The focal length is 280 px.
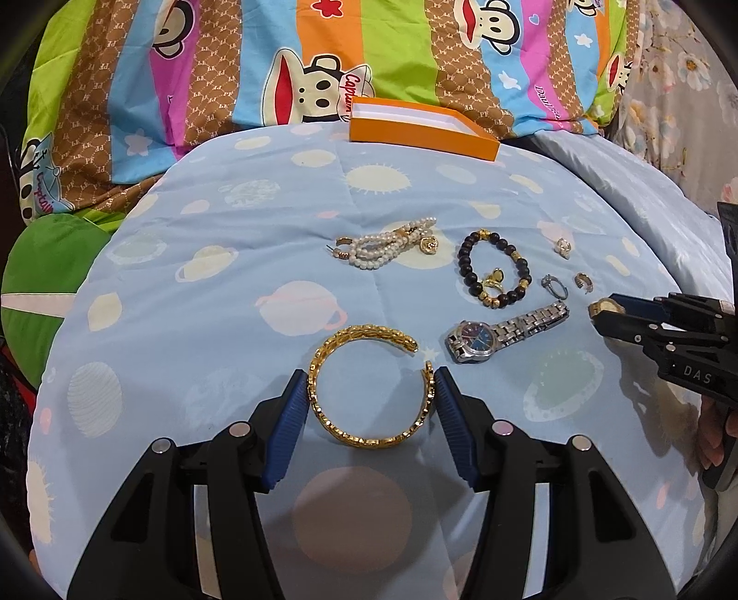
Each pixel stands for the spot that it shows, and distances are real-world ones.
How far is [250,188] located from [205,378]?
185 millimetres

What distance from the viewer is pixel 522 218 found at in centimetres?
23.4

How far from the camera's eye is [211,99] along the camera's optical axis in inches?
14.52

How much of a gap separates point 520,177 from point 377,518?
38.8cm

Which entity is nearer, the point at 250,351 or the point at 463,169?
the point at 250,351

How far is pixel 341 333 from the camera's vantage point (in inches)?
5.42

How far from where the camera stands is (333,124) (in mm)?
378

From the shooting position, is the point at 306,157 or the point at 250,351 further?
the point at 306,157

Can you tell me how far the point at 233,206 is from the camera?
0.699 feet

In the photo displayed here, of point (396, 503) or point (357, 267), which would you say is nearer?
point (396, 503)

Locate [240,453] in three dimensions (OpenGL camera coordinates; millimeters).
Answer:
(-36, -43, -65)

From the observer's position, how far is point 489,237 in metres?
0.20

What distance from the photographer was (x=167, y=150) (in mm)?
398

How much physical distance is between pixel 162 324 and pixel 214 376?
54 mm

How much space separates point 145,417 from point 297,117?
49.5 cm

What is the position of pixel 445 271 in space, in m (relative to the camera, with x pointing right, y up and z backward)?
(0.050, 0.019, -0.179)

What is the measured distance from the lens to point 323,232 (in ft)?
0.64
